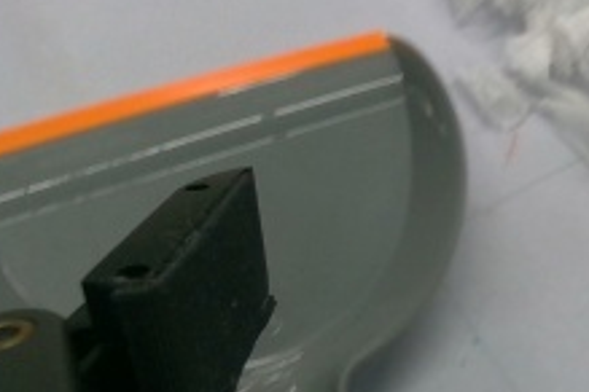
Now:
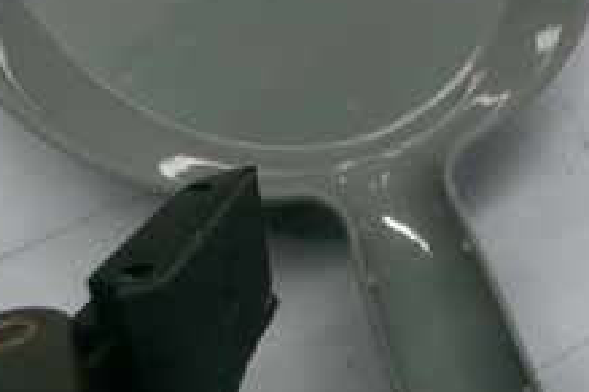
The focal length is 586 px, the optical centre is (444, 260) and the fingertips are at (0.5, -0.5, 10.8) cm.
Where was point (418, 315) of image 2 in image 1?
out of view
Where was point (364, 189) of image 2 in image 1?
out of view
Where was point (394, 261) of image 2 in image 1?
out of view
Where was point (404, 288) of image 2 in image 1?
out of view
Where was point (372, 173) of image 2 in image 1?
[281, 388]
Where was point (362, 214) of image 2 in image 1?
out of view
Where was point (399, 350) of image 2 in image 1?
out of view
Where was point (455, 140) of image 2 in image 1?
[355, 352]
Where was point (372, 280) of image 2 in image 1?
out of view
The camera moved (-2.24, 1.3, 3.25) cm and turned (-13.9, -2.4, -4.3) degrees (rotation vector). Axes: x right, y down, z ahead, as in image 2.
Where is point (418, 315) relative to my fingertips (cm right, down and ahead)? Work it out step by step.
In image 1: out of view, so can't triangulate
Depth ≈ 14.4 cm
Right of the camera = (x - centre x) * depth / focal length = (418 - 444) * 14.4 / 586 = -0.6 cm
Down from the camera = (y - centre y) * depth / focal length = (315 - 260) * 14.4 / 586 = 1.4 cm
From the fingertips = (right, down, depth) - fingertips = (-0.6, 1.4, 14.4) - (0.5, -0.5, 10.8) = (-1.1, 1.9, 3.6) cm
If I closed now, would that point be between the fingertips? no
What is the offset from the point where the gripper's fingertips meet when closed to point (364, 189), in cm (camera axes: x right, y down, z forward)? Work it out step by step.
In image 1: out of view, so can't triangulate
Depth ≈ 15.6 cm
Right of the camera = (x - centre x) * depth / focal length = (364 - 444) * 15.6 / 586 = -2.1 cm
Down from the camera = (y - centre y) * depth / focal length = (189 - 260) * 15.6 / 586 = -1.9 cm
From the fingertips = (right, down, depth) - fingertips = (-2.1, -1.9, 15.6) - (0.5, -0.5, 10.8) = (-2.6, -1.4, 4.8) cm
If I closed now, would that point be between the fingertips? no
